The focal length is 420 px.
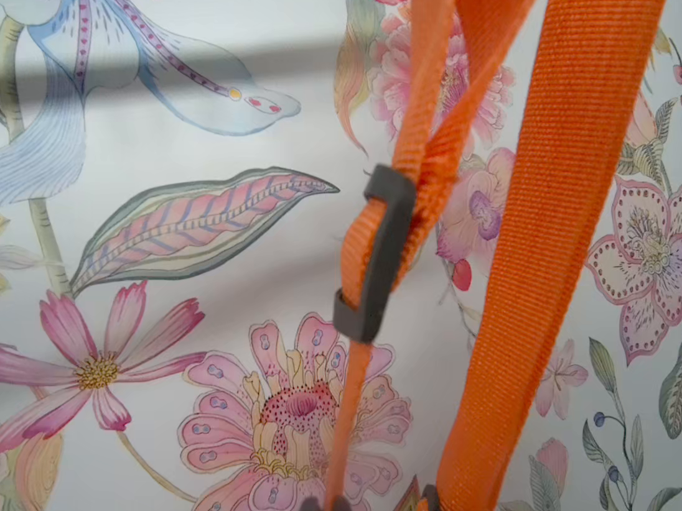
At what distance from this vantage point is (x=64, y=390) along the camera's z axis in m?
0.206

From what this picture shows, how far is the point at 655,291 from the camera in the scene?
1.264 feet

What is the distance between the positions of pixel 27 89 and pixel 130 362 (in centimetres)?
14.5

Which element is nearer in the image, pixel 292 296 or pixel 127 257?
pixel 127 257

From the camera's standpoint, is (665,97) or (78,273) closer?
(78,273)

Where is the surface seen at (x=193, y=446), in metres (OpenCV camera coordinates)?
(-0.083, 0.101, 0.225)

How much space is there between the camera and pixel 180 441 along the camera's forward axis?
22.3 centimetres

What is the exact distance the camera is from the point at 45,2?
0.753 feet

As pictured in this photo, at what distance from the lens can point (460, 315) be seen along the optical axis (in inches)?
12.06

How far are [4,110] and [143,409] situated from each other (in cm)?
16.2

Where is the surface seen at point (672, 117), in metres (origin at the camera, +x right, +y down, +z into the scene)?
(0.313, -0.121, 0.416)

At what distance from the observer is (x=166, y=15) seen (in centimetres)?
25.3

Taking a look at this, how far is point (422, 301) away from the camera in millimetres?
295

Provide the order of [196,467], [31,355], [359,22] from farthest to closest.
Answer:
1. [359,22]
2. [196,467]
3. [31,355]

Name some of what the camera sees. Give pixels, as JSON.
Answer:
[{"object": "strap", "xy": [346, 400]}, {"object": "dark plastic buckle", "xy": [379, 260]}]

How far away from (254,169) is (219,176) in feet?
0.070

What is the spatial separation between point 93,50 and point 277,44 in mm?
107

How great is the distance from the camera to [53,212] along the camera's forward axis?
0.711ft
